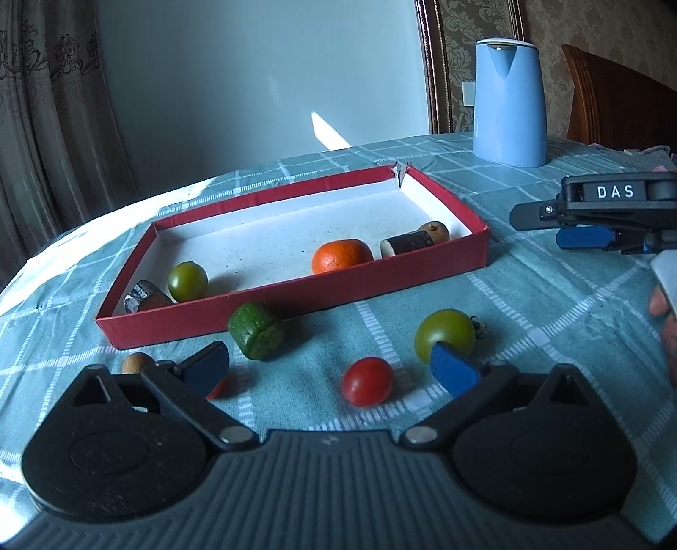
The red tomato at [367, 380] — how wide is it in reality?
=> 24 millimetres
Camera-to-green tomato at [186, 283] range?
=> 228 millimetres
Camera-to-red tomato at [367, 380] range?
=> 143 millimetres
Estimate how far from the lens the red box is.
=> 314 millimetres
